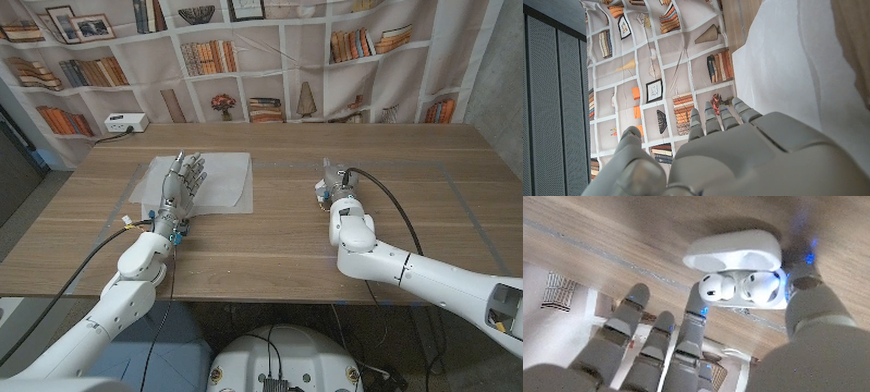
Give me the depth of the surface at (677, 234). Answer in cm. A rough figure will do.
17 centimetres
Give me the depth of the surface at (538, 323). Answer in cm. A rough figure will do.
54 centimetres
Give me the depth of the surface at (751, 301). Answer in cm. A rough figure will do.
14 centimetres
Give me the depth of the surface at (859, 276). Answer in cm. A rough figure will do.
14 centimetres
Give me the depth of the surface at (674, 369). Answer in cm. A rough figure will do.
13 centimetres
